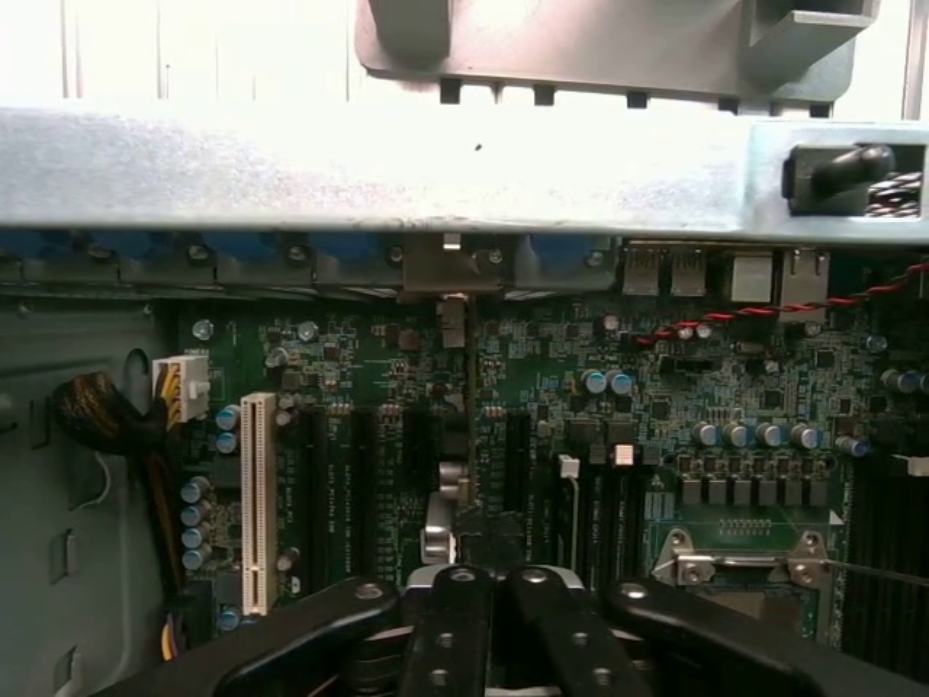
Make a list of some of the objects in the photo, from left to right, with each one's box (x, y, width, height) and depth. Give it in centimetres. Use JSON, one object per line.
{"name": "gray metal bracket", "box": [0, 100, 929, 151], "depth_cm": 7.7}
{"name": "black cable bundle", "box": [51, 372, 133, 225], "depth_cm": 16.1}
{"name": "green motherboard", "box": [176, 293, 712, 353], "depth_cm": 22.7}
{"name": "gray metal bracket", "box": [356, 0, 524, 102], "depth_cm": 22.3}
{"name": "red black twisted wire", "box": [636, 263, 293, 83], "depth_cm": 21.2}
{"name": "gray metal bracket", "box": [652, 529, 177, 61], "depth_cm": 23.2}

